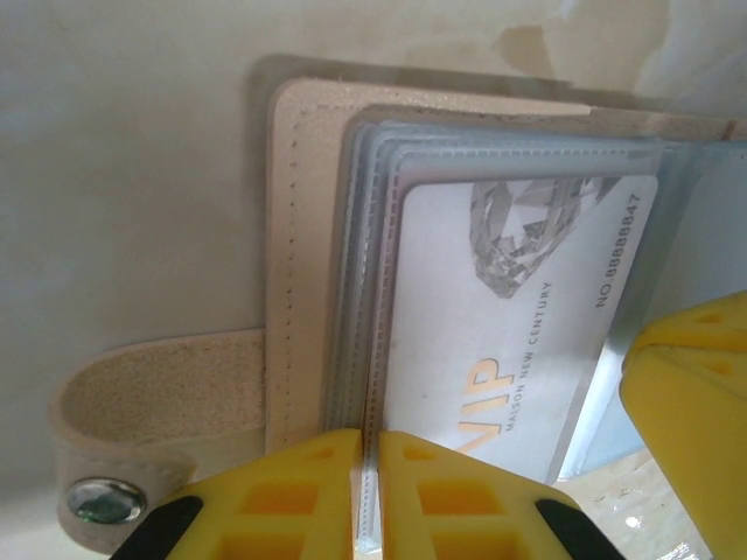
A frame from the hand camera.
Relative to the photo, should the white VIP credit card at (514,315) be pushed down or up so it arrives at the metal snap at (105,502)? Return JSON.
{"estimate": "down"}
The metal snap at (105,502) stays where it is. Does the white VIP credit card at (514,315) need to be moved left or right to reach it? Return JSON.
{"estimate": "left"}
Is the metal snap at (105,502) a place that the white VIP credit card at (514,315) reaches by moving closer to the camera or farther from the camera? Return JSON.
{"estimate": "closer"}
